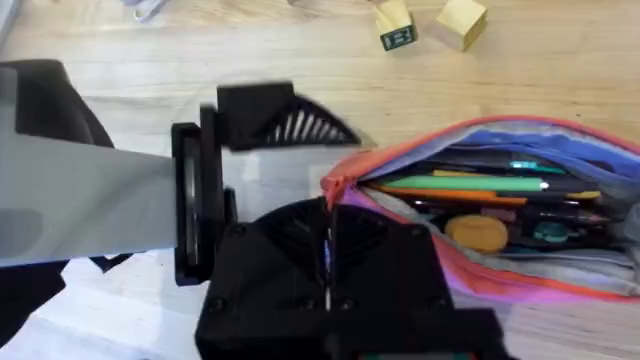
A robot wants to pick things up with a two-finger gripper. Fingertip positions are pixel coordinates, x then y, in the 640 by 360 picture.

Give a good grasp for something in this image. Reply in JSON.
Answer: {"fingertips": [[223, 75], [288, 150]]}

